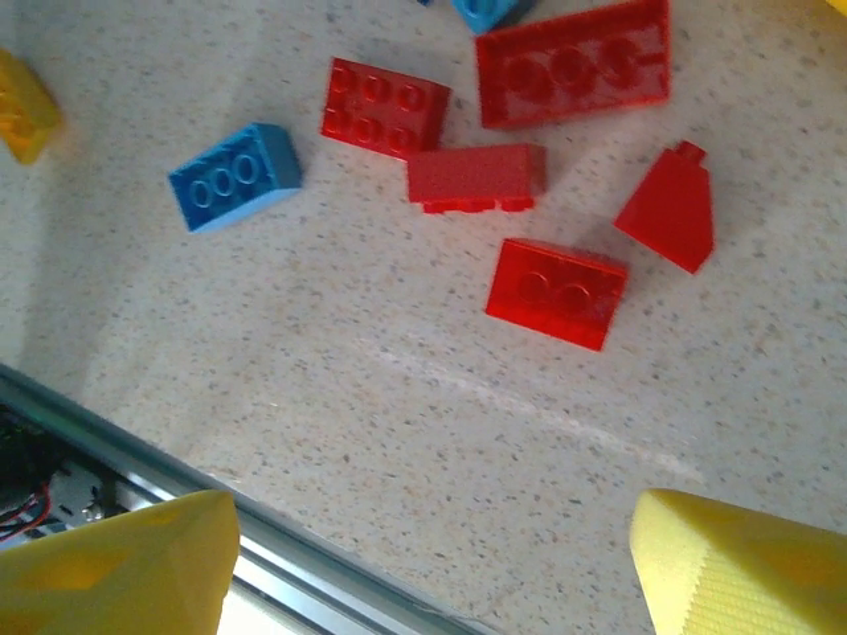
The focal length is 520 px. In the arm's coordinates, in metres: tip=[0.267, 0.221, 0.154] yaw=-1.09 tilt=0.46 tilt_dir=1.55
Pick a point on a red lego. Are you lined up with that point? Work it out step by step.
Red lego: at (596, 60)
Going straight down, the gripper lands at: (555, 340)
Gap right in the image ≈ 0.010 m
Gap up in the image ≈ 0.099 m
Image right, in the arm's axes = (cos(yaw), sin(yaw)) = (cos(-1.09), sin(-1.09)) = (0.462, -0.887)
Image up, in the arm's axes = (-sin(yaw), cos(yaw)) = (0.887, 0.462)
Move = gap right * image right + gap up * image up = 0.010 * (0.462, -0.887) + 0.099 * (0.887, 0.462) = (0.092, 0.037) m
Target = tip + move = (0.267, 0.221) + (0.092, 0.037) = (0.359, 0.258) m
Distance to move = sqrt(0.092^2 + 0.037^2) = 0.099 m
Lined up (within 0.02 m)? 0.099 >= 0.02, so no
